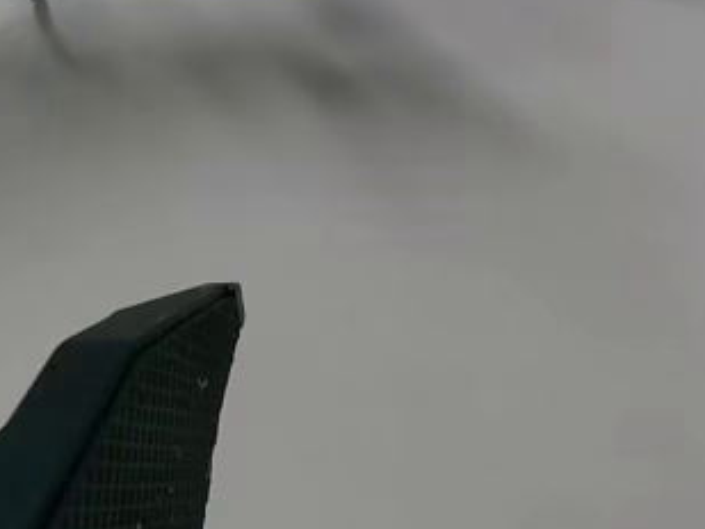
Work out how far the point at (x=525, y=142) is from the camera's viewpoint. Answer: 30.4 centimeters
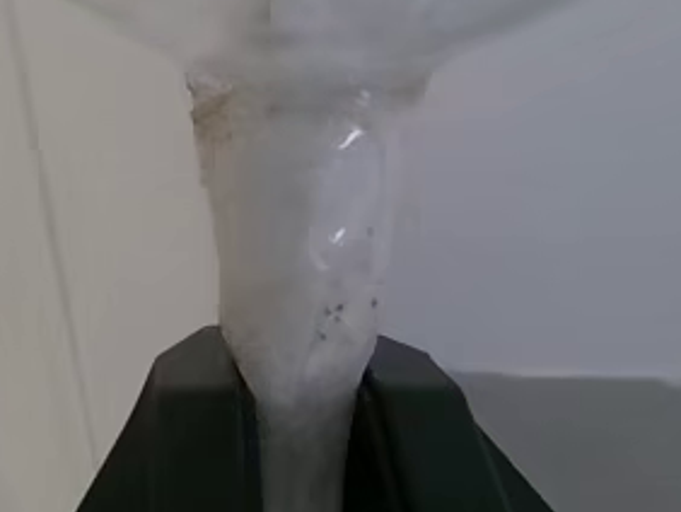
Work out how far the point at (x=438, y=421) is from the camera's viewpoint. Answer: 7.6 centimeters
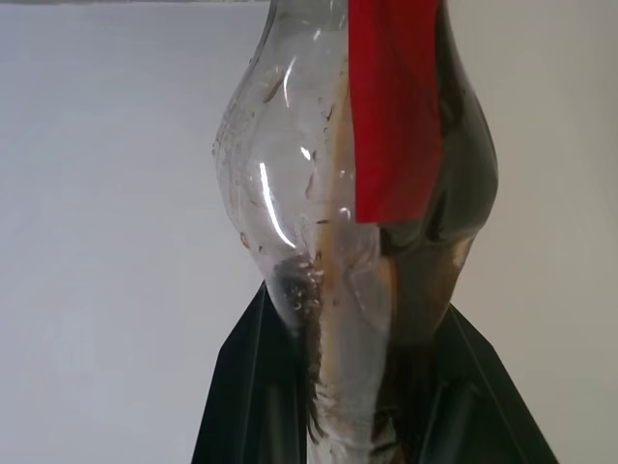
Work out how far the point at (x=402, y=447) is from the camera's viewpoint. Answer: 7.3 centimeters
